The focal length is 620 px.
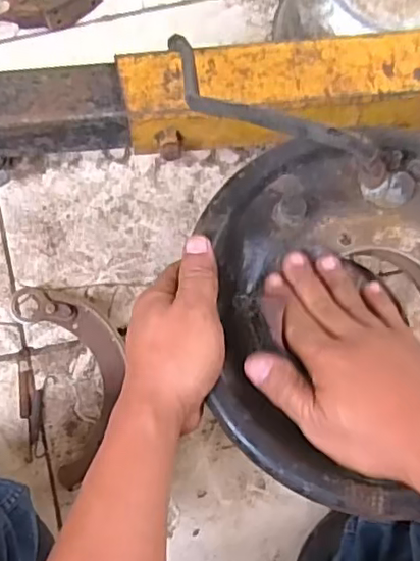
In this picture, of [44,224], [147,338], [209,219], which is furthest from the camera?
[44,224]

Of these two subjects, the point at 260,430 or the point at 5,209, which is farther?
the point at 5,209

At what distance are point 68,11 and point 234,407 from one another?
616 mm

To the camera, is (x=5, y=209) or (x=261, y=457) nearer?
(x=261, y=457)

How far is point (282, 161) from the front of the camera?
0.46 metres

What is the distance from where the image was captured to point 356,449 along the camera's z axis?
0.33 m

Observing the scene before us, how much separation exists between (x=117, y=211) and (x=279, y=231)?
0.36 m

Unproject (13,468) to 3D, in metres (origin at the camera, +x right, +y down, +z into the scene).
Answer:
(-0.225, 0.216, 0.673)

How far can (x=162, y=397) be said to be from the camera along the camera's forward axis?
351 mm

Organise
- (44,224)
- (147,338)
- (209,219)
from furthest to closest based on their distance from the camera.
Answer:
1. (44,224)
2. (209,219)
3. (147,338)

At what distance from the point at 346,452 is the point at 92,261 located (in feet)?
1.58

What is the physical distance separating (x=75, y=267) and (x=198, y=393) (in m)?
0.42

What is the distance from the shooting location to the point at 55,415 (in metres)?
0.70

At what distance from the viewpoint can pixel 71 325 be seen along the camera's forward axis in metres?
0.70

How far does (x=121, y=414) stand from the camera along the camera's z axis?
346 millimetres

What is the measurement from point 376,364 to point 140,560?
16.8 centimetres

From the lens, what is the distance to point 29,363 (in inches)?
27.97

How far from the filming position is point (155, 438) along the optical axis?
33.6 cm

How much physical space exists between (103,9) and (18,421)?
52.5 centimetres

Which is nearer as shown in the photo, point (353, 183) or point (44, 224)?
point (353, 183)

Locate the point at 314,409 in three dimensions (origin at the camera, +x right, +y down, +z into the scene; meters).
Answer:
(0.060, 0.076, 0.354)

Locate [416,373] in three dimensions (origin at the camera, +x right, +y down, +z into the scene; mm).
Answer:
(112, 53, 342)

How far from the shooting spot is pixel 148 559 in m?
0.30
